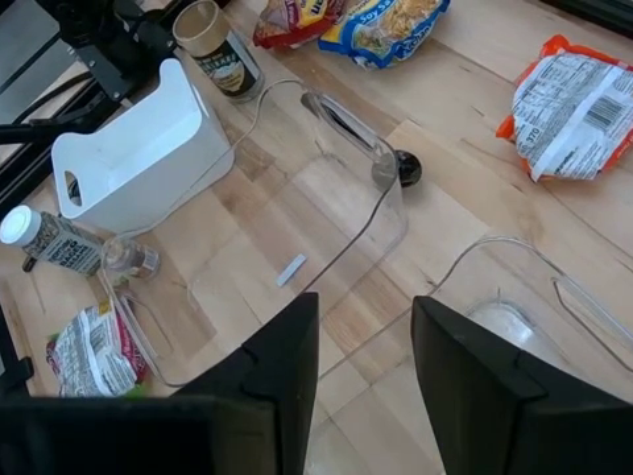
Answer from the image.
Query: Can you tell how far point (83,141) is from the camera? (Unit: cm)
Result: Roughly 55cm.
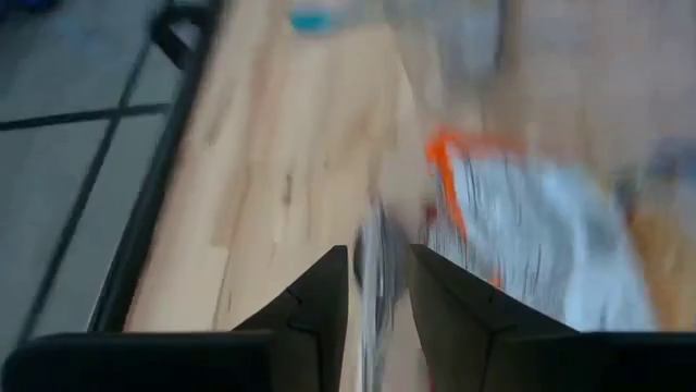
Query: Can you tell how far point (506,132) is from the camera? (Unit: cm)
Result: Roughly 30cm.
